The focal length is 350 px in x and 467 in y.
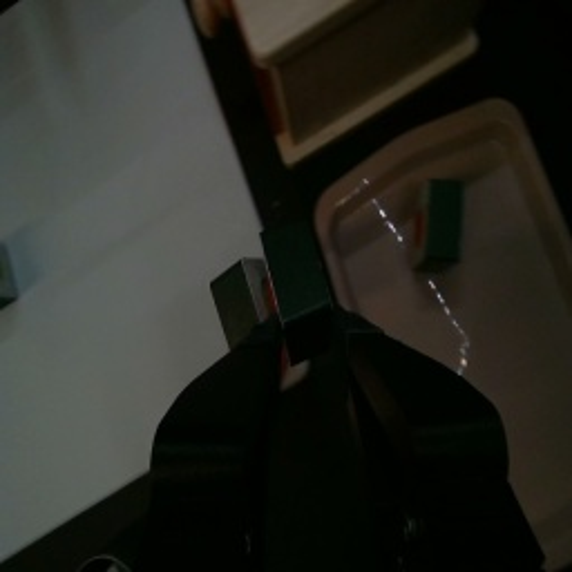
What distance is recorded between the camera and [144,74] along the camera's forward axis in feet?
0.888

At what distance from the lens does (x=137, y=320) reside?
25.7cm

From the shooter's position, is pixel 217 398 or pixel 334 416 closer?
pixel 217 398

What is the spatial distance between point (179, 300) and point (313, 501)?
14.0 centimetres

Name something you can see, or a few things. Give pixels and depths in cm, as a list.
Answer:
- pink tray (503, 202): 23.1 cm

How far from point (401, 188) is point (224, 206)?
125 mm

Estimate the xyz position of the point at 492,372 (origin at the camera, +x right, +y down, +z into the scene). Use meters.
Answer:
(0.132, 0.041, 0.224)

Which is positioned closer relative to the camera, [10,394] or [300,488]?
[300,488]

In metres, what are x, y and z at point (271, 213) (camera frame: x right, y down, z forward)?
(-0.012, -0.040, 0.251)

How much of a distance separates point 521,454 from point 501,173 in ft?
0.451

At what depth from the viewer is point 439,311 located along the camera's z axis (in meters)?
0.231

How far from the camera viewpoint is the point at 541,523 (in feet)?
0.701

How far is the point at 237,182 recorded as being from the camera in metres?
0.255

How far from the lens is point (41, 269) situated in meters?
0.271

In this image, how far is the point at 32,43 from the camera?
0.286m

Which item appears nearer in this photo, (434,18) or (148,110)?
(434,18)

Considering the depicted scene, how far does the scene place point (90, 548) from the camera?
0.249 metres
